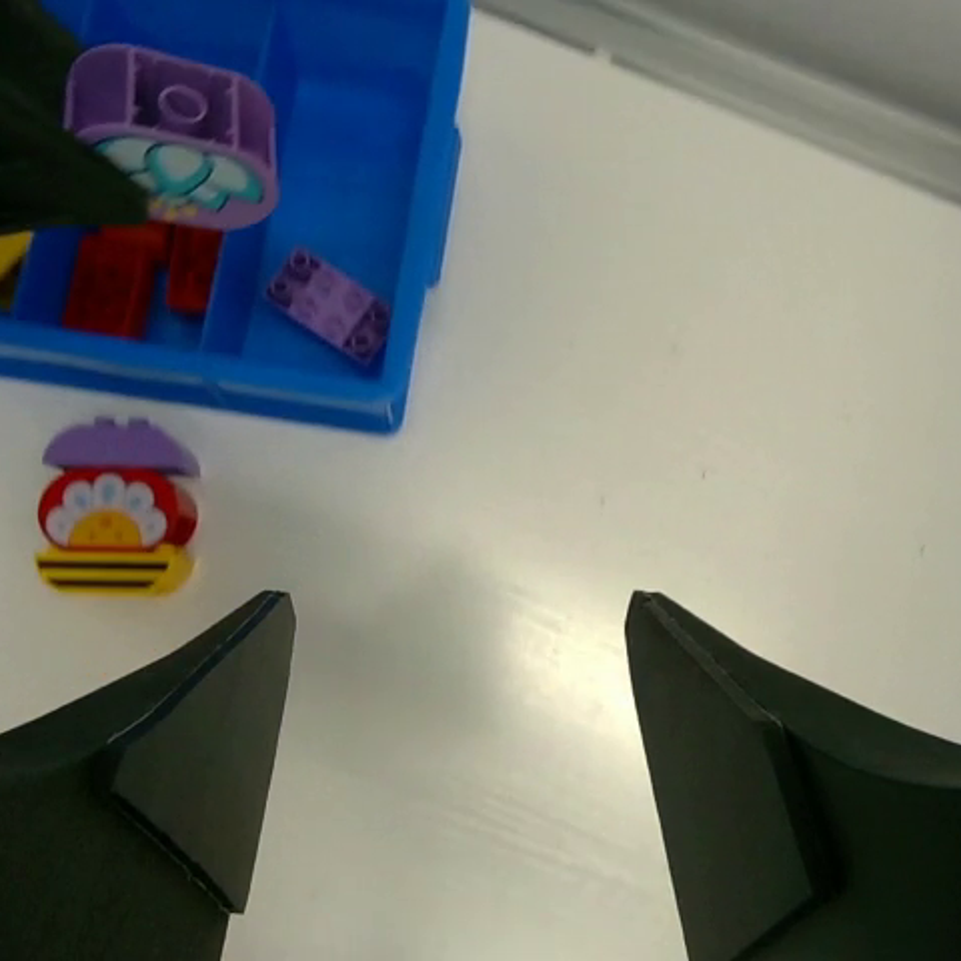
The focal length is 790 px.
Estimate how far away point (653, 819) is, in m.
0.379
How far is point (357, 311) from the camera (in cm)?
38.3
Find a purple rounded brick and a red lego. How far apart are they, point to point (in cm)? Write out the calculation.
Purple rounded brick: pixel (105, 441), depth ≈ 36.1 cm
Red lego: pixel (113, 281), depth ≈ 37.5 cm
Offset in the image plane ≈ 7.8 cm
Depth offset = 37.5 - 36.1 = 1.4 cm
Distance = √(offset in the image plane² + depth offset²) = √(7.8² + 1.4²) = 7.9 cm
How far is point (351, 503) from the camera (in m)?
0.394
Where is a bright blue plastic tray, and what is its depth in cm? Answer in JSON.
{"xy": [363, 75], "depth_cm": 40.6}
